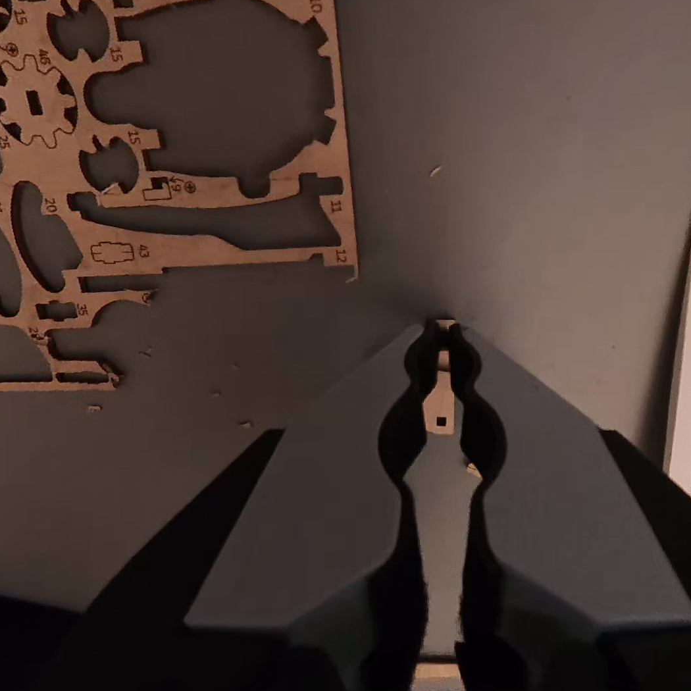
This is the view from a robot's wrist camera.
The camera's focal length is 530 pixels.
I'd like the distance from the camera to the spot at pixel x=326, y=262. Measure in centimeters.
approximately 15.9 centimeters
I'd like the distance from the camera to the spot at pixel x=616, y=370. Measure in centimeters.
approximately 15.4 centimeters
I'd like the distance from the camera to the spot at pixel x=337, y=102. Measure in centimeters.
approximately 14.7 centimeters
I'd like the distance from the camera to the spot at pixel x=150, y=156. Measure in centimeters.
approximately 16.8 centimeters
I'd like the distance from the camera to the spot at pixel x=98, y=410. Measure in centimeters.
approximately 19.6 centimeters
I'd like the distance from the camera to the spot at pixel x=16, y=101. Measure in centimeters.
approximately 17.0 centimeters
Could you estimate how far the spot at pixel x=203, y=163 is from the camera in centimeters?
approximately 16.5 centimeters
